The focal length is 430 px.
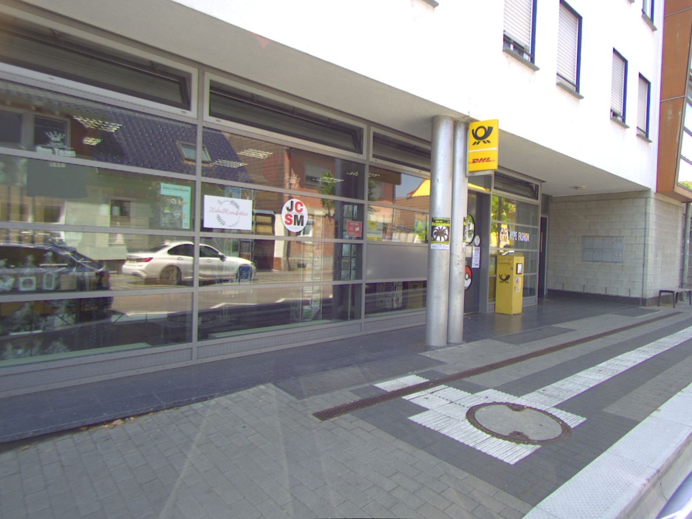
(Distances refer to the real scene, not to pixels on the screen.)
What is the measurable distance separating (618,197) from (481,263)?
575 centimetres

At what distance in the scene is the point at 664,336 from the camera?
678 cm

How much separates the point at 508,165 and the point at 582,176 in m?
2.31

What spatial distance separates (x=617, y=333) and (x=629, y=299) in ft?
17.7

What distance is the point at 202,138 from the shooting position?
14.9ft

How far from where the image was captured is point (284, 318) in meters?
7.18

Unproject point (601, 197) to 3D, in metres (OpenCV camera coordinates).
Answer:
(7.32, -1.70, 11.94)

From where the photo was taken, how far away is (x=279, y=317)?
7577mm

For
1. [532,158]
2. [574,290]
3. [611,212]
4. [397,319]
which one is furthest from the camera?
[574,290]

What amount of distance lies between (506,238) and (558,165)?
1.78 metres

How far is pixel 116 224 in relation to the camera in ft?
14.3

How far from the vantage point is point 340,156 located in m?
5.85

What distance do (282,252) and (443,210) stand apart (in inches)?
750

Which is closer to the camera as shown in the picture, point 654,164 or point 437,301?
point 437,301

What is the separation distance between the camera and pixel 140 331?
6.37 meters

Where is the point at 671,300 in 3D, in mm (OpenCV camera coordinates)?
(9604, 1180, 12289)

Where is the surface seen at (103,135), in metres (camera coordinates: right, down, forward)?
(-3.72, -1.83, 6.75)

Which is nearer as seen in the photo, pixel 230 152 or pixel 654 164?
pixel 230 152

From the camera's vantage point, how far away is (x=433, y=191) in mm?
5784

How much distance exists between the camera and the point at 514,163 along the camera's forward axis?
28.8 ft

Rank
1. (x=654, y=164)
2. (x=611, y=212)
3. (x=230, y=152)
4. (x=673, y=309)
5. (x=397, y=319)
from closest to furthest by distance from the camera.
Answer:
(x=397, y=319) → (x=230, y=152) → (x=673, y=309) → (x=654, y=164) → (x=611, y=212)

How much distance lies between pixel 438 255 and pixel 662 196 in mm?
9550

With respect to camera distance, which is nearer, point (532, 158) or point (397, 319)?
point (397, 319)
